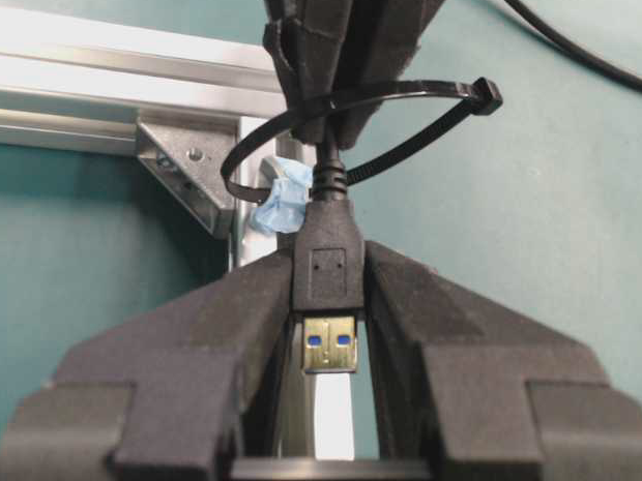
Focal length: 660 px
Pick the nearer of the spot at pixel (237, 98) and the spot at pixel (468, 438).
The spot at pixel (468, 438)
Could you estimate how far the spot at pixel (18, 169) is from the camera in mm?
Approximately 208 millimetres
Is the spot at pixel (454, 393) more remote from the camera than the spot at pixel (557, 247)? Yes or no?
No
Report the depth value at the spot at pixel (257, 108). Use mm.
Approximately 204 millimetres
I'd like the distance from the camera to the spot at pixel (165, 7). Use mm.
Approximately 256 millimetres
